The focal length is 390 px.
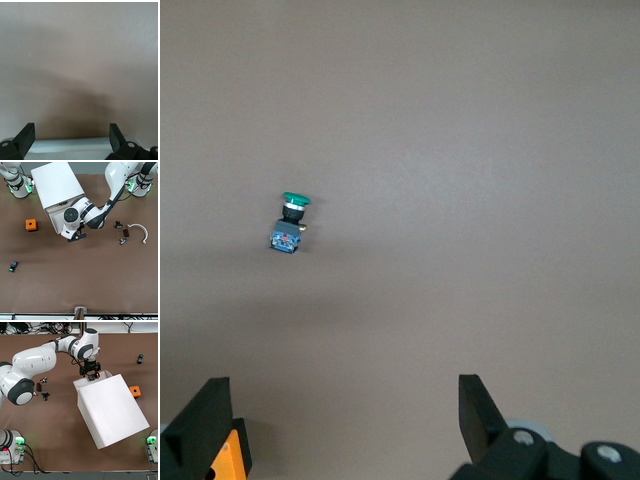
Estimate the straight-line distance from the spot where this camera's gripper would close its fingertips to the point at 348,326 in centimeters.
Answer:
39.3

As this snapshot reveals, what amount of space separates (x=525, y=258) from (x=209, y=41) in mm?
526

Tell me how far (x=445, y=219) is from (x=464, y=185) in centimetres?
5.4

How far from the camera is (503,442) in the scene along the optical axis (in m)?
0.105

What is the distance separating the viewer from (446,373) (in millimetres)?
566

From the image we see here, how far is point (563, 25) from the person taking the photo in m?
0.537

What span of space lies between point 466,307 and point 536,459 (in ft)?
1.536

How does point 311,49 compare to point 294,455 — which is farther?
point 294,455

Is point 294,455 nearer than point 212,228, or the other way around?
point 212,228

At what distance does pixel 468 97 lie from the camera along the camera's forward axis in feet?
1.754

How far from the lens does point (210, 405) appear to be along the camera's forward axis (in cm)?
12.6

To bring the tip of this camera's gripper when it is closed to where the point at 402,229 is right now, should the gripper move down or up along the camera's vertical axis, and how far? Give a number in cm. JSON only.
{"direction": "up", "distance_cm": 7.5}

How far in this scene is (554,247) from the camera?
564 millimetres

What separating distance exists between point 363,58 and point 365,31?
35 mm

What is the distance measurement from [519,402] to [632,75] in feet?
1.596

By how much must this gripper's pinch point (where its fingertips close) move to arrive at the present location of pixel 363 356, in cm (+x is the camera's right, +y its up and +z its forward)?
(-2.9, -10.7, 39.0)

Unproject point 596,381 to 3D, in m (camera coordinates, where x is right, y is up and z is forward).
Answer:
(0.288, -0.208, 0.587)

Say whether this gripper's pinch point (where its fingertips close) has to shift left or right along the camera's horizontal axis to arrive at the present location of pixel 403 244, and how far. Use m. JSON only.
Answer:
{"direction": "right", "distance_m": 0.028}

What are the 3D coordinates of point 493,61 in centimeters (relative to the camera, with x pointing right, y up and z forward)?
(12.6, 24.2, 53.3)

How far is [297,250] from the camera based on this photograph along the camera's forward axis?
53.2cm

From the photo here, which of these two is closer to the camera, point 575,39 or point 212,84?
point 212,84

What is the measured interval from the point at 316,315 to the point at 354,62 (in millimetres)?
352

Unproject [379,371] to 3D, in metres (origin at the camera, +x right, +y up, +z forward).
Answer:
(-0.030, -0.190, 0.557)

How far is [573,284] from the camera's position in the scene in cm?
57.1

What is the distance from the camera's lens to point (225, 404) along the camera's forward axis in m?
0.141
